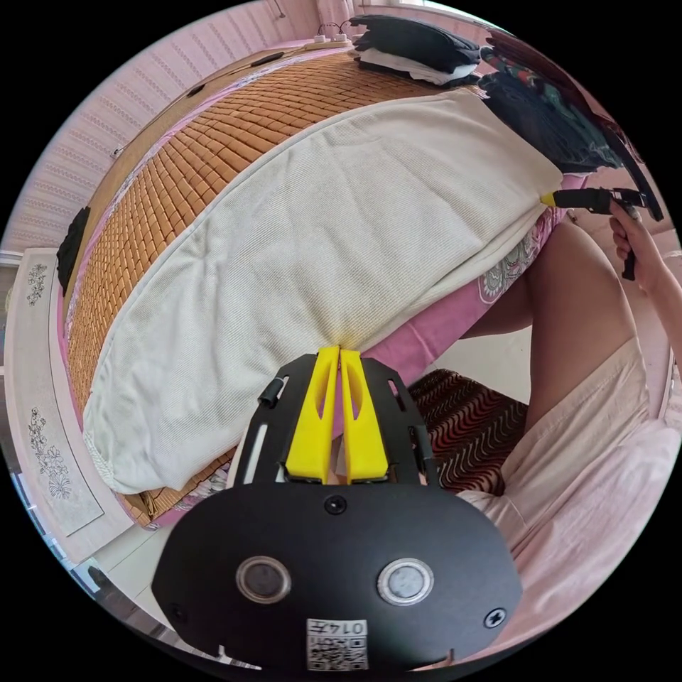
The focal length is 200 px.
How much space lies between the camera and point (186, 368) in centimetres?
21.5

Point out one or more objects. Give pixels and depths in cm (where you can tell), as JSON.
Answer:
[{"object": "striped rug", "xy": [469, 433], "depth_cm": 34.6}, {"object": "white pants", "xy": [320, 213], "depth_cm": 20.3}, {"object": "bamboo mat", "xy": [213, 135]}]

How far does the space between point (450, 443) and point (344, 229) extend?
0.442m

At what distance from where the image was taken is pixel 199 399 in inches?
8.17

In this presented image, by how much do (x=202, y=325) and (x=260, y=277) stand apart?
104 mm

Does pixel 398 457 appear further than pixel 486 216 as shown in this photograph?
No

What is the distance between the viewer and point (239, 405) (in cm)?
20.5

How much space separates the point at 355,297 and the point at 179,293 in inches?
10.26

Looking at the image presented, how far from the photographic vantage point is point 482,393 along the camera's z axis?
1.352ft

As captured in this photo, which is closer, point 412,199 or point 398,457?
point 398,457

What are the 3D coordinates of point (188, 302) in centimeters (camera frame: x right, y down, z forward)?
(-22.1, -6.3, 22.7)

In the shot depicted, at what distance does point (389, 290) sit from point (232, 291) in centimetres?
18.1

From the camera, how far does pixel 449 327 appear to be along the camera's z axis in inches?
9.39

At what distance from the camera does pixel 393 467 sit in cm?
6.1

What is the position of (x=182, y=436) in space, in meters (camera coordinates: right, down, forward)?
(-0.219, 0.120, 0.199)

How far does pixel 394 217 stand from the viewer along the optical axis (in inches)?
7.57

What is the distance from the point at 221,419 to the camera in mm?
205

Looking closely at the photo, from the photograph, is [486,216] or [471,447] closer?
[486,216]
